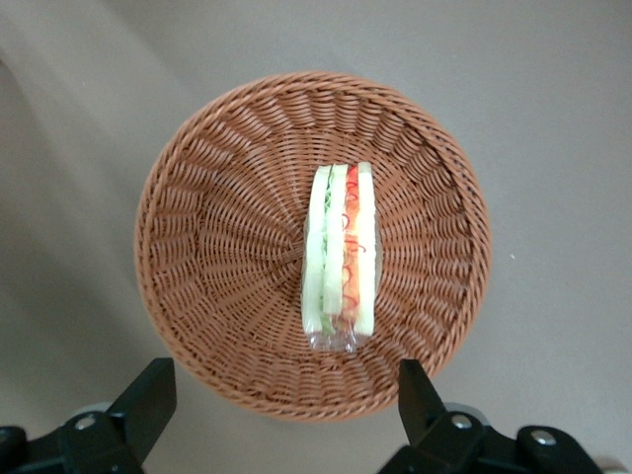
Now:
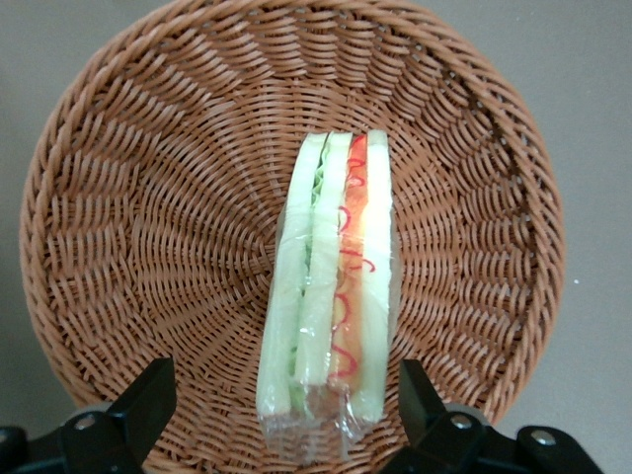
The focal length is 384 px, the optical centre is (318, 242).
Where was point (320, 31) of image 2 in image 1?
[323, 101]
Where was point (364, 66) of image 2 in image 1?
[353, 120]
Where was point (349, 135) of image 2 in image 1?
[345, 166]
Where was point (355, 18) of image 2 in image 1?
[345, 94]
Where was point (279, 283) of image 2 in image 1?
[309, 261]
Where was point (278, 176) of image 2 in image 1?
[299, 195]
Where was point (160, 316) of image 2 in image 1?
[220, 296]
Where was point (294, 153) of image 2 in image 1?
[310, 179]
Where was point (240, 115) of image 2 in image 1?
[271, 154]
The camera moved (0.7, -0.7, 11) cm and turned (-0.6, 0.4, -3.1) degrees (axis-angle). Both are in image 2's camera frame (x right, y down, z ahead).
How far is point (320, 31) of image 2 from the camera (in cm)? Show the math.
Same point in image 1: (323, 101)
Lens distortion: small
With the camera's turn undone = (323, 101) rotated by (0.6, -0.4, 3.1) degrees = (328, 97)
Disparity in y = 97 - 31 = 66 px
Pixels from centre = 97 - 242 = -145 px
Depth = (focal length × move down - pixels from centre × move ahead) / disparity = (384 × (-0.7) - (-145) × 11) / 66 = (-268.8 - (-1595)) / 66 = 1326.2 / 66 = 20.1 cm
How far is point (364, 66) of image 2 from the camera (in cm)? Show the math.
Same point in image 1: (353, 120)
Lens distortion: small
With the camera's turn undone = (353, 120) rotated by (0.6, -0.4, 3.1) degrees = (357, 118)
Disparity in y = 118 - 66 = 52 px
Pixels from centre = 118 - 242 = -124 px
Depth = (focal length × move down - pixels from centre × move ahead) / disparity = (384 × (-0.7) - (-124) × 11) / 52 = (-268.8 - (-1364)) / 52 = 1095.2 / 52 = 21.1 cm
